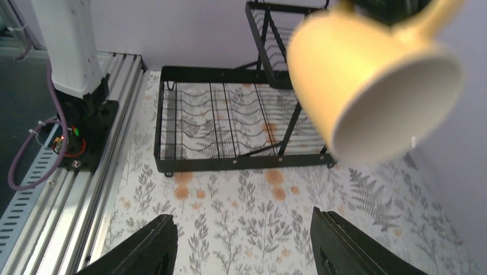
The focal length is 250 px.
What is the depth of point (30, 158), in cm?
48.4
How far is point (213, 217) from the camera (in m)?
0.469
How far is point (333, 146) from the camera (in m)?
0.144
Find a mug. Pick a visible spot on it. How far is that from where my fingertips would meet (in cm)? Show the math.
Where the fingertips would meet: at (249, 227), depth ≈ 9.5 cm
Mug: at (378, 78), depth ≈ 11.6 cm
Forward = object depth - fingertip depth = 11.6 - 9.5 = 2.1 cm
Right of the fingertips ≈ 6.2 cm
Down from the fingertips ≈ -6.3 cm
Straight-line distance = √(forward² + right² + down²) = √(2.1² + 6.2² + (-6.3)²) = 9.1 cm
